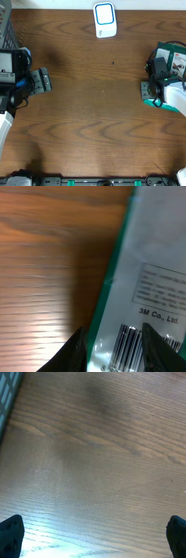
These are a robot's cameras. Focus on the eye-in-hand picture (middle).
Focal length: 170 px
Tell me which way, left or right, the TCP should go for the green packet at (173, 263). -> right
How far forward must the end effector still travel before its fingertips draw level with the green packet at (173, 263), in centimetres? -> 1.8 cm
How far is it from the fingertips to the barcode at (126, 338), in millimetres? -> 10 mm
